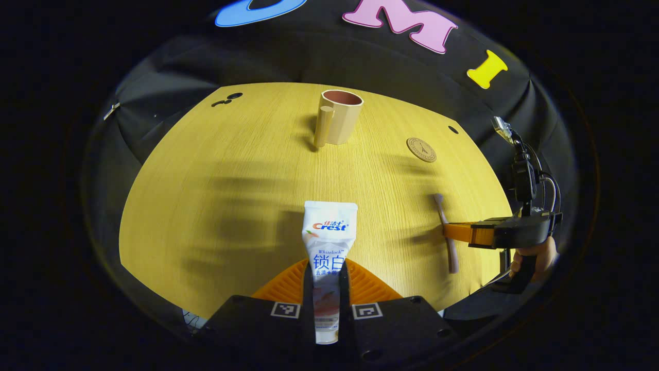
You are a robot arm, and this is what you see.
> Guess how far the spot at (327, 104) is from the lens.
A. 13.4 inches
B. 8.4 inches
B. 8.4 inches
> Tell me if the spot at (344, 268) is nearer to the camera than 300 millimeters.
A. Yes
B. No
A. Yes
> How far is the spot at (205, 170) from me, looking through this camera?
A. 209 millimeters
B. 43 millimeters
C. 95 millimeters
A. 209 millimeters
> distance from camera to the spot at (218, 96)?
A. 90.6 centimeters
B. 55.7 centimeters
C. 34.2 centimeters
C. 34.2 centimeters
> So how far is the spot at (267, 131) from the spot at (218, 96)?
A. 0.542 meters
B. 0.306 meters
B. 0.306 meters
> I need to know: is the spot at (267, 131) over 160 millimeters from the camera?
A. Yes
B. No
A. Yes
